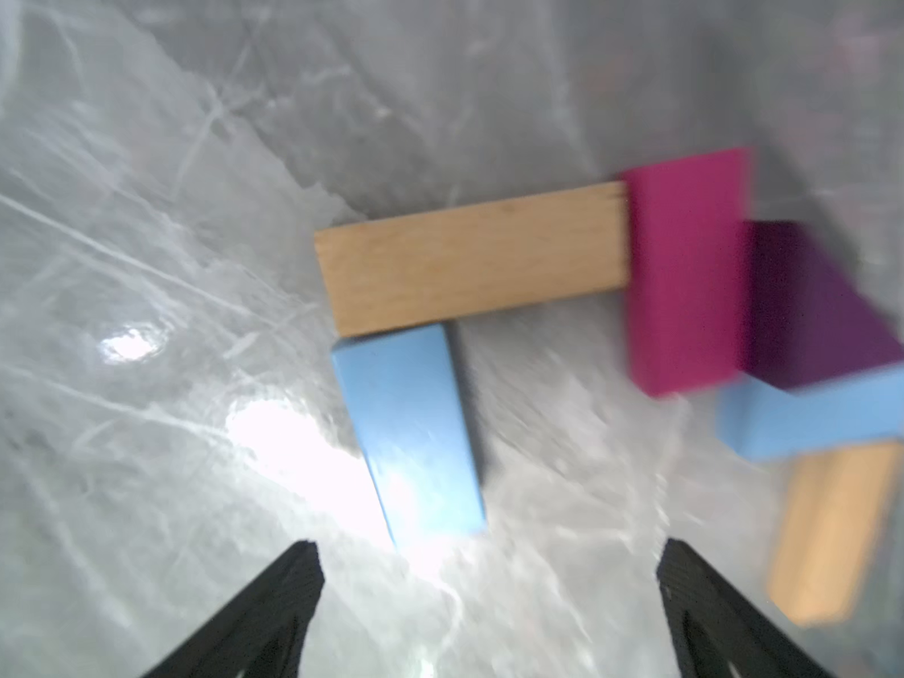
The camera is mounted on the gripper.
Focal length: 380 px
Measured along the approach axis, the fingertips are short of the light blue block by 0.8 inches.
The Euclidean distance from the gripper fingertips to the purple triangle is 3.9 inches.
The left-right offset of the light blue block with respect to the end effector is 1.0 inches to the left.
For pointing at the light blue block, the required shift in the wrist image is up.
